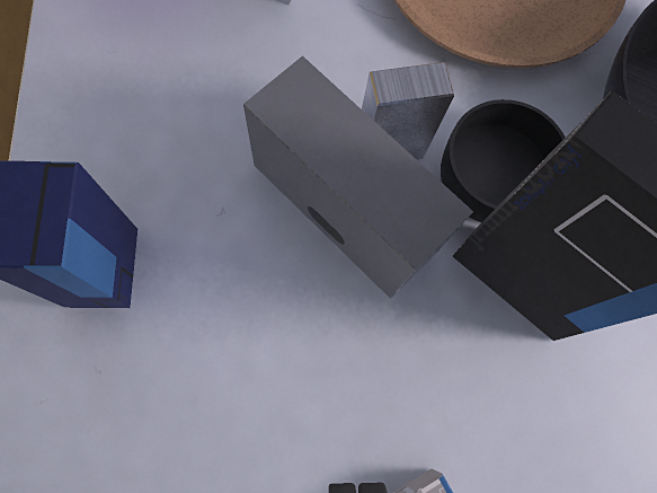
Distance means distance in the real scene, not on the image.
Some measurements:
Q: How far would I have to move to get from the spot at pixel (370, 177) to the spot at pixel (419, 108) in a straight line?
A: 4.1 cm
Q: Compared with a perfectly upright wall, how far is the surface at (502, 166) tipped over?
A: 90 deg
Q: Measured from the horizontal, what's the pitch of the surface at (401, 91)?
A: 0 deg
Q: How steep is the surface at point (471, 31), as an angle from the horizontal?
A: 0 deg
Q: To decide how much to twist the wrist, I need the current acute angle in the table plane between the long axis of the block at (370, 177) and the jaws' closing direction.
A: 46 deg
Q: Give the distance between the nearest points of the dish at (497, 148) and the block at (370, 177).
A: 2.3 cm
